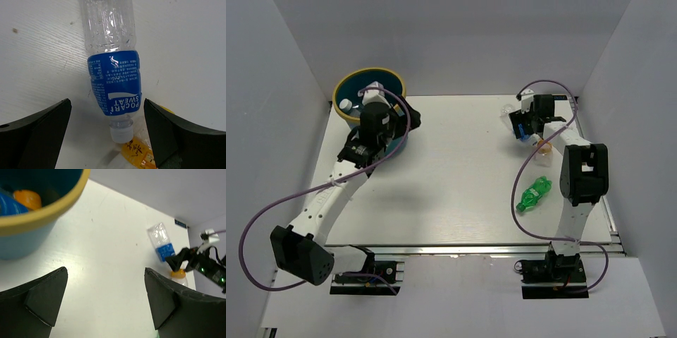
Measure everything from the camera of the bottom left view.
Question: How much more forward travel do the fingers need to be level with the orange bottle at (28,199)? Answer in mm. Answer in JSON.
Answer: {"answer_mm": 223}

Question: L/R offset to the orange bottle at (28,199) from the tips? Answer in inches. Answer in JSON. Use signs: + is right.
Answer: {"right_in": -7.4}

